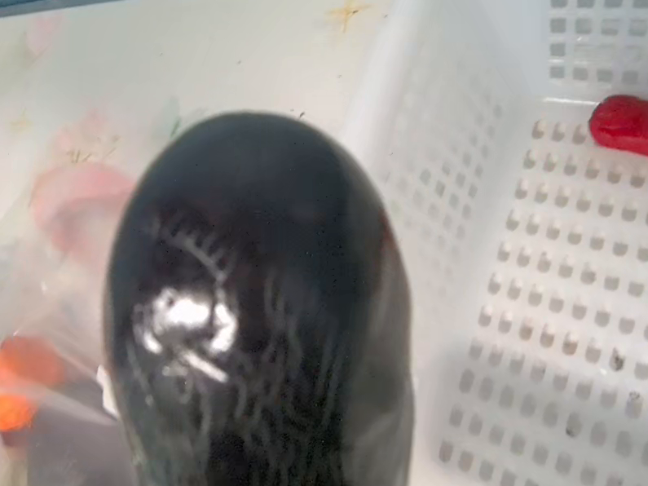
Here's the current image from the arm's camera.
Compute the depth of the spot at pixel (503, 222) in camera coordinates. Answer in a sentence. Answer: It's 29.8 centimeters away.
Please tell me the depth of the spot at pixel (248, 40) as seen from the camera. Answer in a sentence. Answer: The spot at pixel (248, 40) sits about 40.6 centimeters away.
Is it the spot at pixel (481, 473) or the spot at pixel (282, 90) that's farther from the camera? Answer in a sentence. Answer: My answer is the spot at pixel (282, 90).
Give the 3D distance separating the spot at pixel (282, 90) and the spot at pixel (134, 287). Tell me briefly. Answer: approx 33.3 centimeters
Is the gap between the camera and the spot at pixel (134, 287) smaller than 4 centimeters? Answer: No
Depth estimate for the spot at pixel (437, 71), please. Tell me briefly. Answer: 24.4 centimeters from the camera.
